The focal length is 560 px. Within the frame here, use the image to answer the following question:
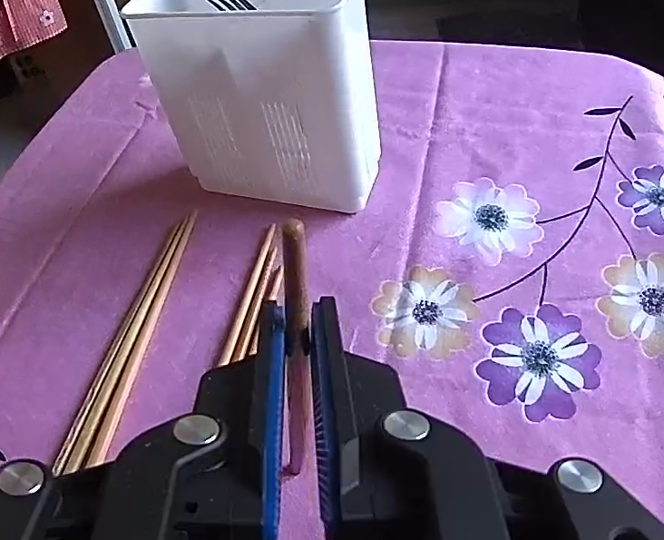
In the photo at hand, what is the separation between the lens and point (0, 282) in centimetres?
38.5

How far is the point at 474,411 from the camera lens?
285mm

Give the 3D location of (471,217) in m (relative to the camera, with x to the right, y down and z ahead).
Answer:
(0.093, -0.033, 0.364)

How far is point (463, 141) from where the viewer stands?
409mm

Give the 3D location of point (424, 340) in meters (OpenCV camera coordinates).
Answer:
(0.052, 0.041, 0.315)

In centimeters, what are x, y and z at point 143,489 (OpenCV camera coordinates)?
(-2.5, 3.1, 7.0)

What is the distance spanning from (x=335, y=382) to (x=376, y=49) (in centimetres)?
46.9

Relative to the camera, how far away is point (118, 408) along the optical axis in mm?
308

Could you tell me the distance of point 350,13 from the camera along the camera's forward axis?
27.0cm

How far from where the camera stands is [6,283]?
38.4 cm

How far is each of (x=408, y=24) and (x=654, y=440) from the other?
6.004 ft

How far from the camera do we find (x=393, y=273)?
1.137 ft

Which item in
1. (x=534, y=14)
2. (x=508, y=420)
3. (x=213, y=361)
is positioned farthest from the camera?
(x=534, y=14)

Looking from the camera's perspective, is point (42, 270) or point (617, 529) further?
point (42, 270)

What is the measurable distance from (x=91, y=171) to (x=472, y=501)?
0.462 meters

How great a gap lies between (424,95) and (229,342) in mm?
263

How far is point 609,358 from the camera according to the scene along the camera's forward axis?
0.288 m

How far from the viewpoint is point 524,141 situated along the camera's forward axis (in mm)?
401

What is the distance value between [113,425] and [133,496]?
0.261 m

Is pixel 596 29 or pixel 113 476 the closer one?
pixel 113 476

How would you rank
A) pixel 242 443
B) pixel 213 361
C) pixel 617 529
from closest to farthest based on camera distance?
1. pixel 617 529
2. pixel 242 443
3. pixel 213 361

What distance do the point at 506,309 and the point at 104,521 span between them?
0.941 feet

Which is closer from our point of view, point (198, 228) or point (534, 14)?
point (198, 228)
